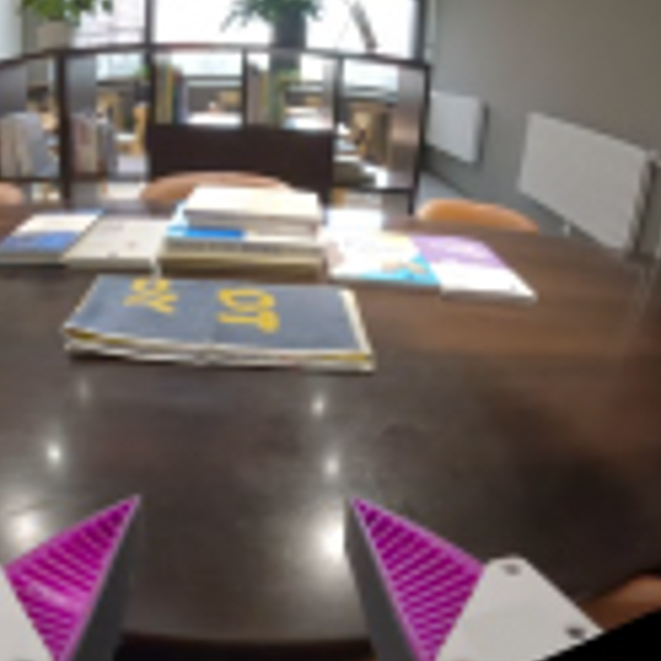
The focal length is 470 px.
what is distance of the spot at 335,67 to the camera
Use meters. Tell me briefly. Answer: It's 1.65 metres away.
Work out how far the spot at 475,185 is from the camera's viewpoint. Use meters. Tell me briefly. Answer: I'd say 4.65 metres.
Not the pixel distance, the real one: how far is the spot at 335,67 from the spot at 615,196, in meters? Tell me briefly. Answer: 2.00 metres
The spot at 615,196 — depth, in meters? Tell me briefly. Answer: That's 2.49 metres.
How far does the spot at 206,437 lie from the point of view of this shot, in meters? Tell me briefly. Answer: Maybe 0.42 metres.
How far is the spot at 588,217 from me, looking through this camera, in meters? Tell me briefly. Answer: Maybe 2.80 metres.
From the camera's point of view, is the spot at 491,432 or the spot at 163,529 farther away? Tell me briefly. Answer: That's the spot at 491,432.
